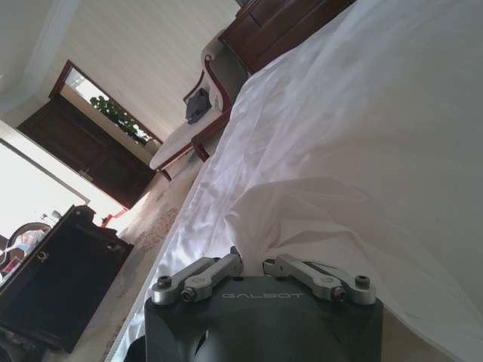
Work out how far the dark wooden dresser at (267, 28) is from the white duvet at (346, 165).
[A] 280 centimetres
[B] 149 centimetres
[A]
Would a ruler show the black fabric at (198, 105) as wider than 13 centimetres?
[A] Yes
[B] No
[A]
Depth estimate for the black fabric at (198, 105), please.
[A] 562 centimetres
[B] 344 centimetres
[B]
